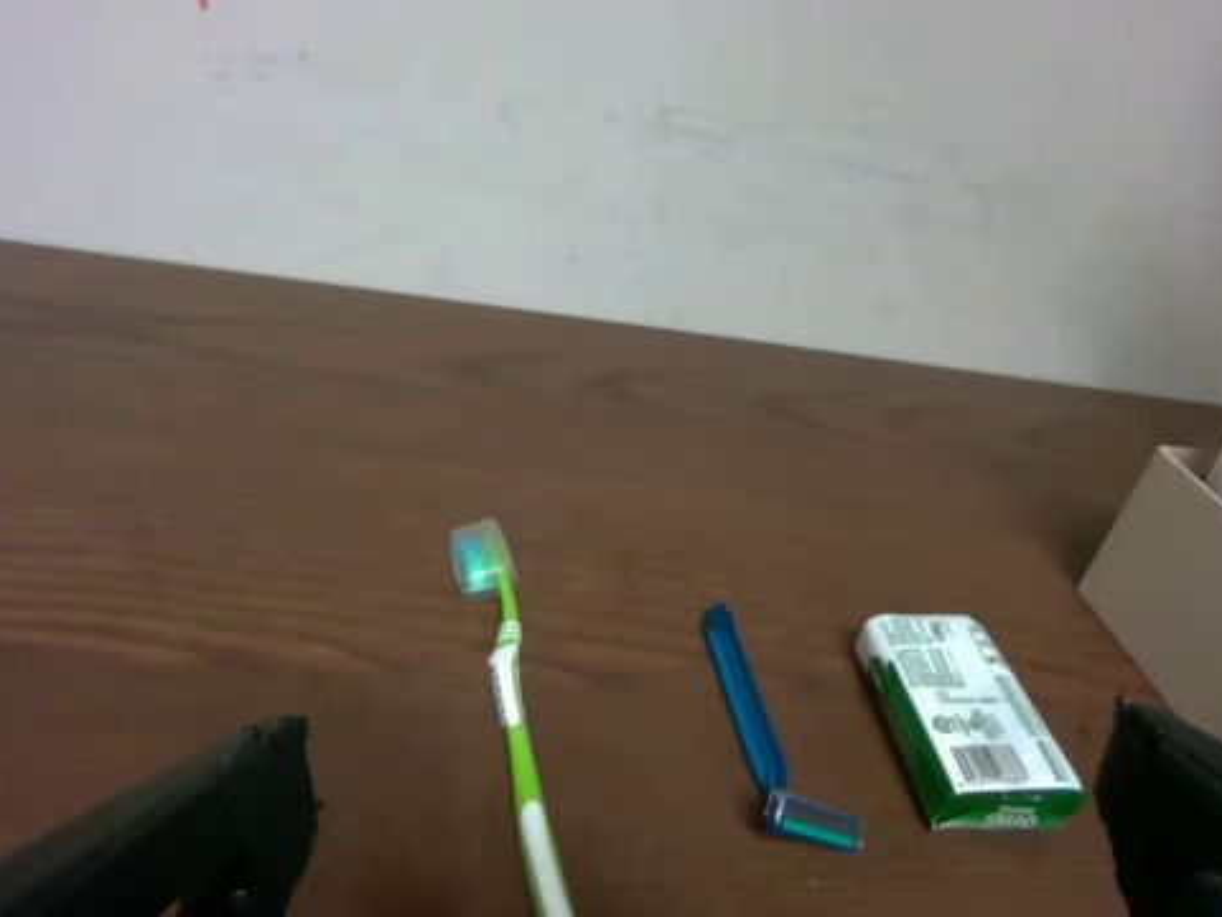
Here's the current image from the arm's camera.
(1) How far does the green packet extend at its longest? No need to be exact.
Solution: 9cm
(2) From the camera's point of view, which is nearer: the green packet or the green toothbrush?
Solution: The green packet
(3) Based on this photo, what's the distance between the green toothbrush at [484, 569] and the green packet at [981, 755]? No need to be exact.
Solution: 20cm
